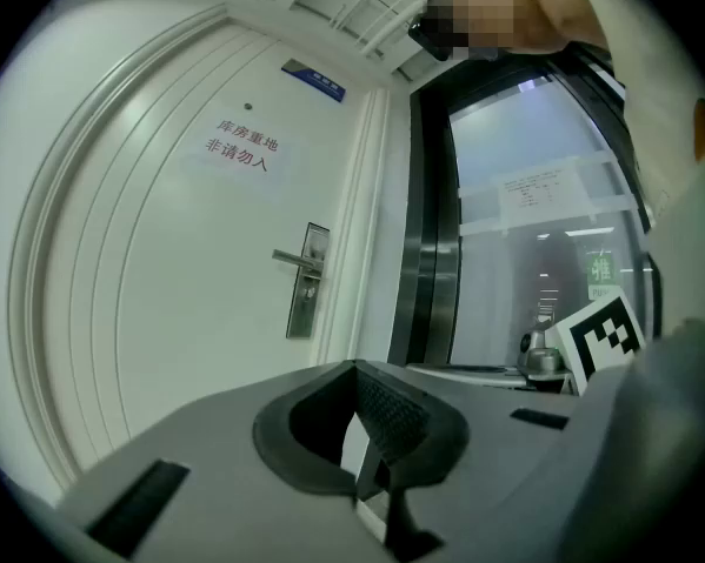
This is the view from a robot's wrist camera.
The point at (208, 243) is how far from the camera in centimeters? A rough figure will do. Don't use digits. thirty-four centimetres
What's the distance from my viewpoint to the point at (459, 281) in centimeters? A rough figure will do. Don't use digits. sixty-one centimetres
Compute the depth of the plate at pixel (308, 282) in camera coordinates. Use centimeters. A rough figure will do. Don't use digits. forty-nine centimetres
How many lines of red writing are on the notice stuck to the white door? There are two lines of red writing on it.
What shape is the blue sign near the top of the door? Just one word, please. Rectangular
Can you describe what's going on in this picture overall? A wide, fisheye view looks up at a closed white door with a metal handle and a paper notice in Chinese, next to a dark-framed glass panel. A grey gripper with black fingers fills the bottom of the view, and a person's arm reaches in at the upper right. A board with a black-and-white marker pattern sits at the lower right.
